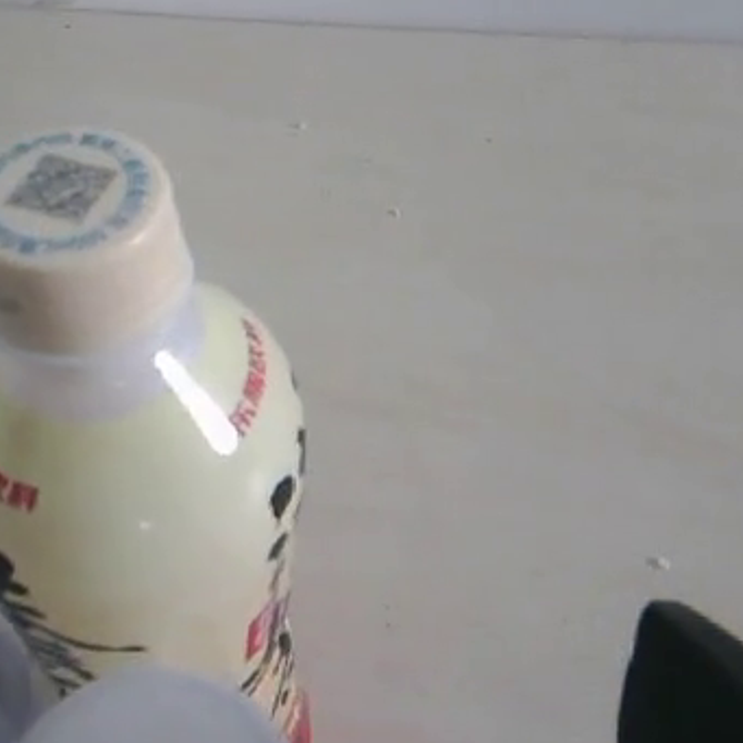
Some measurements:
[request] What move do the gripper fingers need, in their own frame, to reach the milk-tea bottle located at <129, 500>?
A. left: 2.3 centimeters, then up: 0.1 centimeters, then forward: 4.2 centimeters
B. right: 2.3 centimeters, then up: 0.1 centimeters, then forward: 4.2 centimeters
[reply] A.
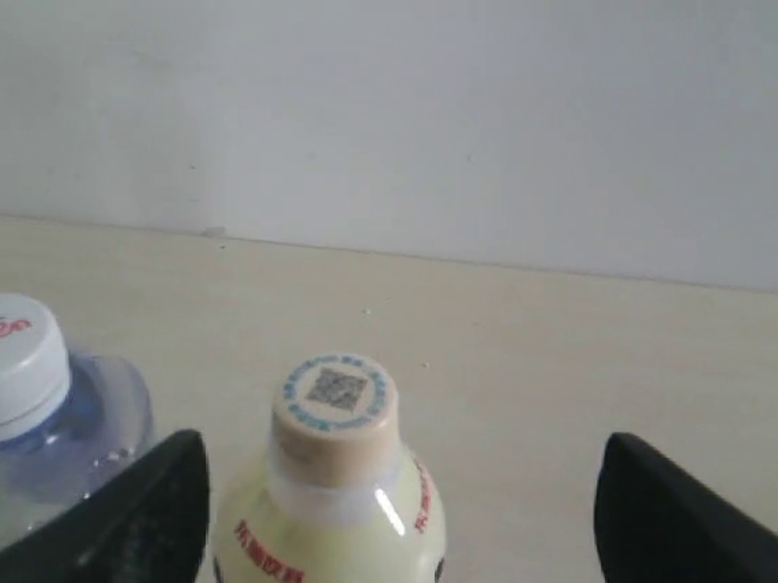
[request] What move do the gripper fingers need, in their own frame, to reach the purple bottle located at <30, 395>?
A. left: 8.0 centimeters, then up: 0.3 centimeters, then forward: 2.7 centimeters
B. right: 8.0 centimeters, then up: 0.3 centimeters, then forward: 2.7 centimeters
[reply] A.
